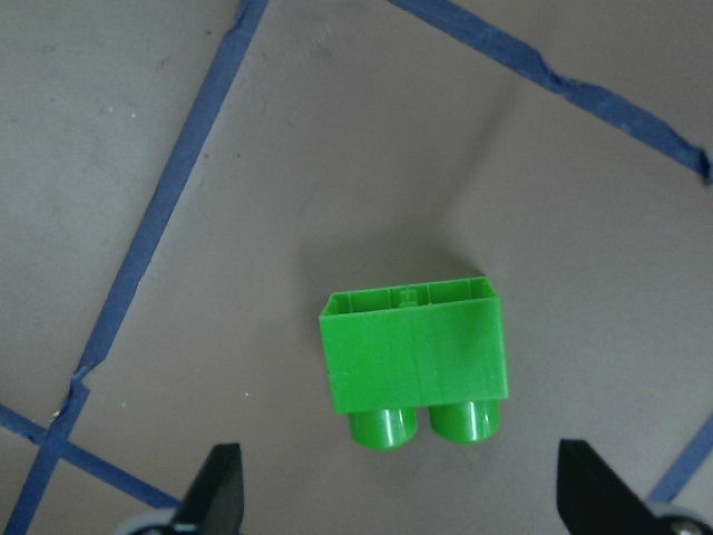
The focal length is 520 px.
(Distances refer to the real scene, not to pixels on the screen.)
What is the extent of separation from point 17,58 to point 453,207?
0.597 feet

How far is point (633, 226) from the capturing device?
194 mm

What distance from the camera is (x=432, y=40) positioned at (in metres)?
0.188

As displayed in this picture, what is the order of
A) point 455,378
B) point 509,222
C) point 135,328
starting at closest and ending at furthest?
point 455,378, point 509,222, point 135,328

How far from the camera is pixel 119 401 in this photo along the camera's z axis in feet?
0.751

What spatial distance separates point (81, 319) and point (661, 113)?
24.4 cm

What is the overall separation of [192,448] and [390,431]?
0.321ft

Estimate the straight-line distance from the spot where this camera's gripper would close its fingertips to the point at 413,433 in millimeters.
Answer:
35

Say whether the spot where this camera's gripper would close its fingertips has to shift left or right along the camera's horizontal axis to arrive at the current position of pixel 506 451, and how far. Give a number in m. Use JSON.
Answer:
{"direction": "right", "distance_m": 0.050}

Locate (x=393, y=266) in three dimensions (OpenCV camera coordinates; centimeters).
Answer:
(1.4, 0.0, 20.6)

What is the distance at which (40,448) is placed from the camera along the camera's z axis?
0.781 ft

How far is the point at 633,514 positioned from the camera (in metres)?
0.109

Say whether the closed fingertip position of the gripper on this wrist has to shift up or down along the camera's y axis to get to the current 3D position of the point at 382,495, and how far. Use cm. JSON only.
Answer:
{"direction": "down", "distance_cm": 4.2}

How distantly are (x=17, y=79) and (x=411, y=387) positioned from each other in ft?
0.640

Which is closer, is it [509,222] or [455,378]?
[455,378]

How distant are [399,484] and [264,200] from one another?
13.4 centimetres

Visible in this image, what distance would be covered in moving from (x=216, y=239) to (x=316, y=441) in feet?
0.316

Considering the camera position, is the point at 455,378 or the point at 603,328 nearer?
the point at 455,378

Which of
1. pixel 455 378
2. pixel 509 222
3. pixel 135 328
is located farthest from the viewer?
pixel 135 328

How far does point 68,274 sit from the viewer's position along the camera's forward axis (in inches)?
8.64

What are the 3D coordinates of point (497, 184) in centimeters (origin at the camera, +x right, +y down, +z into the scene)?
(5.2, -3.1, 19.6)

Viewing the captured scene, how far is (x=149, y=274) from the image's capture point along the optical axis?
216 mm

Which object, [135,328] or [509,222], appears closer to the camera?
[509,222]

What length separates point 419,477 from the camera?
22.3 cm

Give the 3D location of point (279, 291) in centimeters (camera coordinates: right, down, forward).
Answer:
(-3.3, 1.0, 21.2)

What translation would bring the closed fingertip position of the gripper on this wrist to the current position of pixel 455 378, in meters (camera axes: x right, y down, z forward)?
(0.021, -0.020, 0.018)

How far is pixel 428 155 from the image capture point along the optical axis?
196 millimetres
